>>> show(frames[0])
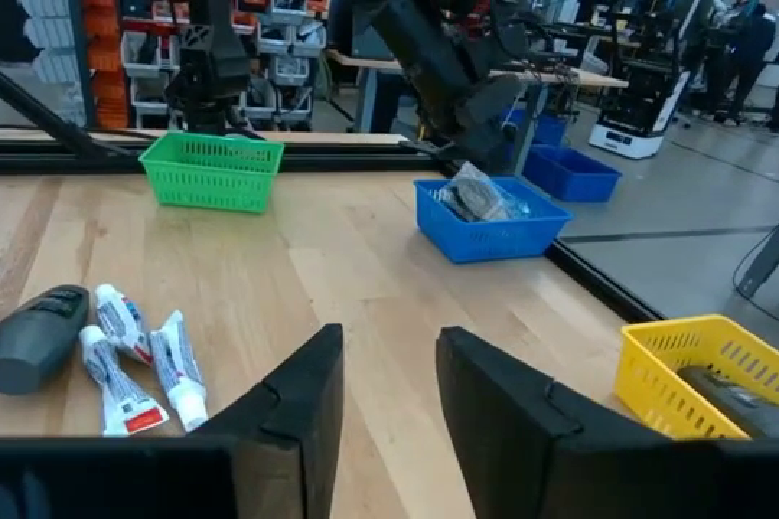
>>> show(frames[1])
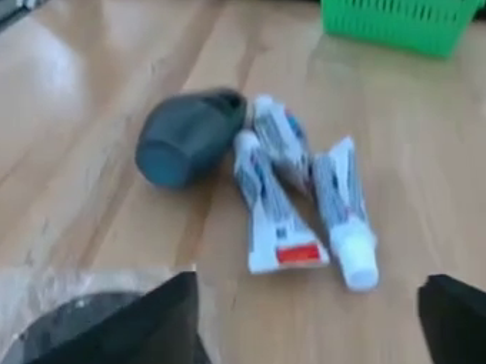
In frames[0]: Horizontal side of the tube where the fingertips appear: right
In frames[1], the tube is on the right.
